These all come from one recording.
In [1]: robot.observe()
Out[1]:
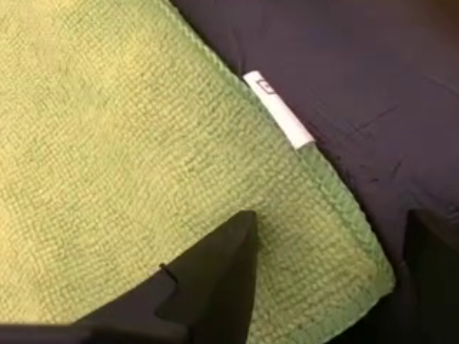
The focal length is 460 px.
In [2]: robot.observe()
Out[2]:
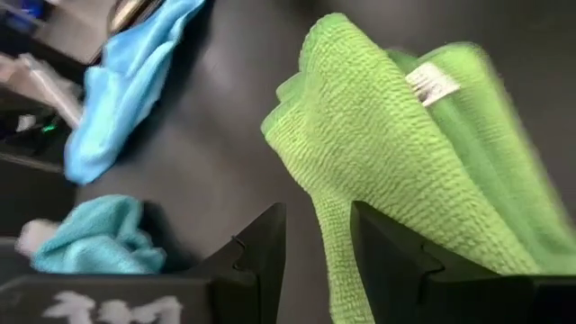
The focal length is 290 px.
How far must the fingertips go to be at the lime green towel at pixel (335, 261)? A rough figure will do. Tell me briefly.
The lime green towel at pixel (335, 261) sits 2 centimeters from the gripper's fingertips.
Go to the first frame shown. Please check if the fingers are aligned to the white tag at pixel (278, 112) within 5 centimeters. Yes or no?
yes
